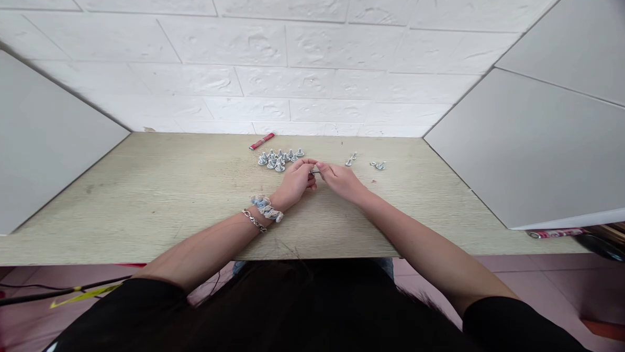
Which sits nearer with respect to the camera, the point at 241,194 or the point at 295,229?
the point at 295,229

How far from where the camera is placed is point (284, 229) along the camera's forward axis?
290mm

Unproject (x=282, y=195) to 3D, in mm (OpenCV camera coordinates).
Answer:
(-51, 42, 273)

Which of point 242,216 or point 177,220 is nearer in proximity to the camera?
point 242,216

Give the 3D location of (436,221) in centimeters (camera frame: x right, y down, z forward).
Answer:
(23.5, 11.3, 32.2)

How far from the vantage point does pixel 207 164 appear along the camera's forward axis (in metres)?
0.394

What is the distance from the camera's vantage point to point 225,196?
1.083 ft

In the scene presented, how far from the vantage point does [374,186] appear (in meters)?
0.375

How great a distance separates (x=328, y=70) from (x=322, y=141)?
0.695ft

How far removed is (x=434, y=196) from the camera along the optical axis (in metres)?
0.365

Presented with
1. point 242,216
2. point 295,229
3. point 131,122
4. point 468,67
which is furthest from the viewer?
point 131,122

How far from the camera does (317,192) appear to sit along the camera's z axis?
0.356 m

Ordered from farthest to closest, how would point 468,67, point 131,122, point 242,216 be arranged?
1. point 131,122
2. point 468,67
3. point 242,216

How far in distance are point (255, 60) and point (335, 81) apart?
16.3 cm

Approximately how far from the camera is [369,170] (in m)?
0.411

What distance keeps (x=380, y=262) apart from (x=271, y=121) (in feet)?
1.878

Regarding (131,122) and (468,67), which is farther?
(131,122)

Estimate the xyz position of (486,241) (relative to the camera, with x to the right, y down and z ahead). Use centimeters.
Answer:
(30.9, 15.3, 30.7)

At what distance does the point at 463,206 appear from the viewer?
1.158 ft

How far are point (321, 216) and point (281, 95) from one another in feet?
1.176

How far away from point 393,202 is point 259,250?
27.6 centimetres

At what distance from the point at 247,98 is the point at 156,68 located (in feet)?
0.569

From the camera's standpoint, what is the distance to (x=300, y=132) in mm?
485
